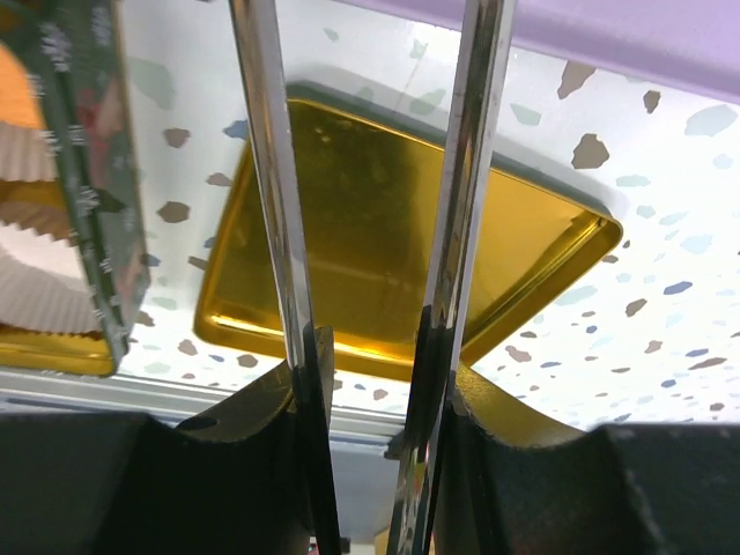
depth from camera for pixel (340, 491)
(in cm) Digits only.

57.3

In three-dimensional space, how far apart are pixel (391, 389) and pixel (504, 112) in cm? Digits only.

24.3

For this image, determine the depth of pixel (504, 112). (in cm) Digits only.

17.6

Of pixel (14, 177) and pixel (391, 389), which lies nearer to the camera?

pixel (14, 177)

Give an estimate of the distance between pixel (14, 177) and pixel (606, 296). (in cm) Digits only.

29.3

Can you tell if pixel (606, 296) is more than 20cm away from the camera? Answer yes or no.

Yes

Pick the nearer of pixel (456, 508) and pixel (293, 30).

pixel (456, 508)

